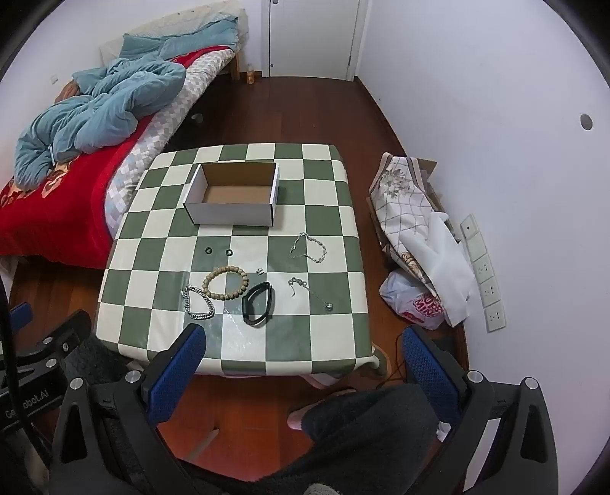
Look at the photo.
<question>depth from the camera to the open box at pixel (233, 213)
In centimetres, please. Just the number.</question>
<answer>44.1</answer>
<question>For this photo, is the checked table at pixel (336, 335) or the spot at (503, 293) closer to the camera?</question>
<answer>checked table at pixel (336, 335)</answer>
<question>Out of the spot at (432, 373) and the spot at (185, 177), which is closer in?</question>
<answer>spot at (432, 373)</answer>
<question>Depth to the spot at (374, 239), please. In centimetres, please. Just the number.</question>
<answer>103.0</answer>
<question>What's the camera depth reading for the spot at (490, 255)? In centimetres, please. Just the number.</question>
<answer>64.1</answer>
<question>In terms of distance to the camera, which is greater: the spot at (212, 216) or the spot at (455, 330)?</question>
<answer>spot at (455, 330)</answer>
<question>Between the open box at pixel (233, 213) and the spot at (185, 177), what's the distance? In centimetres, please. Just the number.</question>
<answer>23.3</answer>
